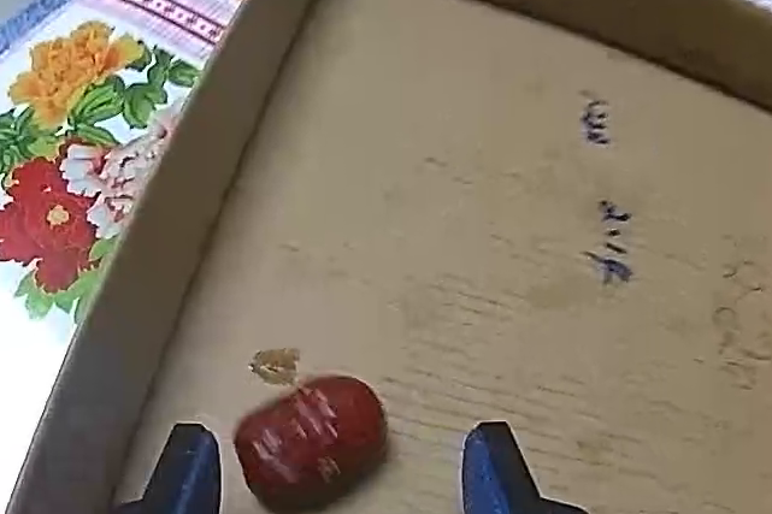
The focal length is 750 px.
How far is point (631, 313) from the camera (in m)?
0.189
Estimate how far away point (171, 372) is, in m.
0.164
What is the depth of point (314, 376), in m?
0.168
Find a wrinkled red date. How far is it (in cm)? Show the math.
Pixel: (318, 437)
Edge pixels: (247, 482), (381, 404)
Apparent size = √((381 - 247)² + (482 - 404)²) = 155 px
Actual size ≈ 3.1 cm
Depth = focal length · actual size / apparent size = 750 · 3.1 / 155 = 15.0 cm
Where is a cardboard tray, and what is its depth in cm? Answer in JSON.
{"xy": [479, 160], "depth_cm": 20.9}
